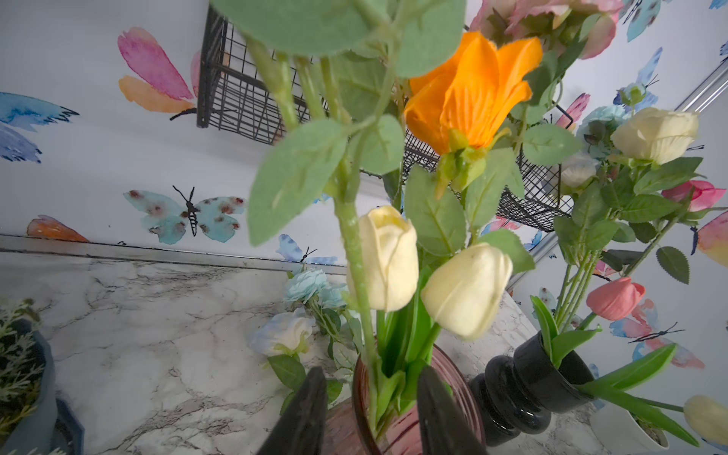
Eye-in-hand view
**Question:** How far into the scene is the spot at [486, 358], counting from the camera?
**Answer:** about 56 cm

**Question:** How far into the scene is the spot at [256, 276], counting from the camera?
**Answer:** about 44 cm

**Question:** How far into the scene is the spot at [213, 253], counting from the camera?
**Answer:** about 45 cm

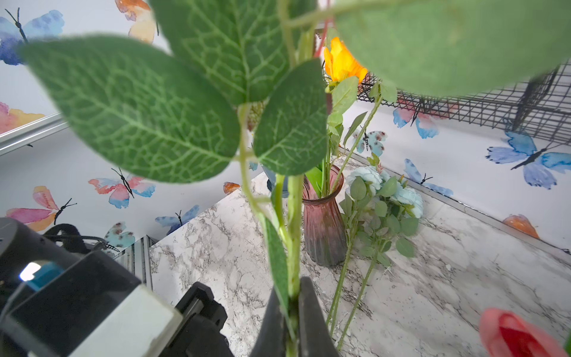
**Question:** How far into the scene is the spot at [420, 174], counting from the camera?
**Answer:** about 57 cm

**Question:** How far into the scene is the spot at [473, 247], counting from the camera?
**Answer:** about 42 cm

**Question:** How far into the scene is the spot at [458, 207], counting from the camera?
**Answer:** about 49 cm

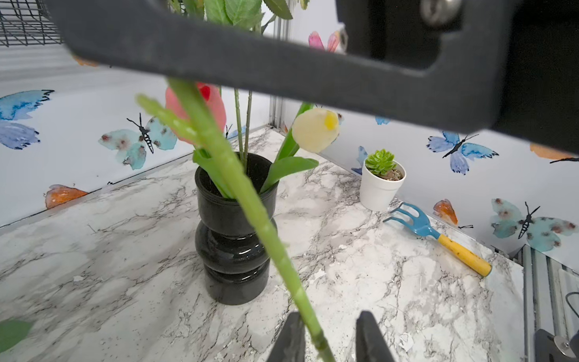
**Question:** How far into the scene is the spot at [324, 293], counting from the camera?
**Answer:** about 41 cm

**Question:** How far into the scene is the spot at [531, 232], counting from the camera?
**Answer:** about 52 cm

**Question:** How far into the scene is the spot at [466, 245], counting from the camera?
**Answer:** about 51 cm

